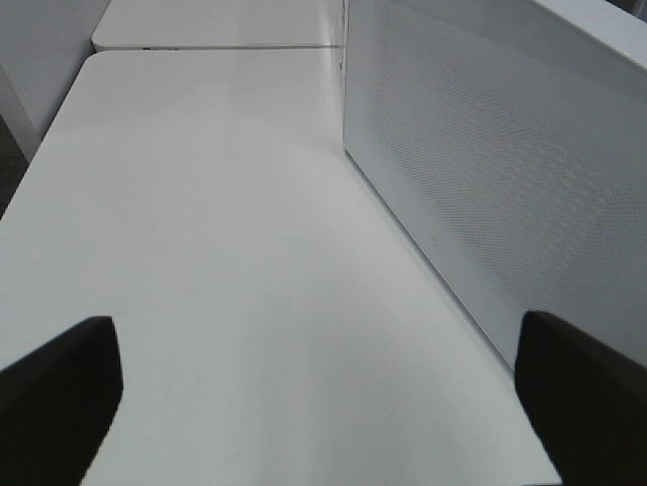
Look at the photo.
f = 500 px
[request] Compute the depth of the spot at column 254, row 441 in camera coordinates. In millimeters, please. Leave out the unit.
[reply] 337
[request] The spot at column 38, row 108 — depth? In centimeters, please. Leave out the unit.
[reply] 58.6
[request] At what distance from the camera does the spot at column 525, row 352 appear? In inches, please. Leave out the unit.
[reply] 4.6
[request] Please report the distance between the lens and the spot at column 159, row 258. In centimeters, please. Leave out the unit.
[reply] 44.7
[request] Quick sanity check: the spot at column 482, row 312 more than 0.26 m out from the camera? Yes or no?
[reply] yes
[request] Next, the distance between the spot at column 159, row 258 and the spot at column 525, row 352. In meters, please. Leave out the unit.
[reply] 0.381
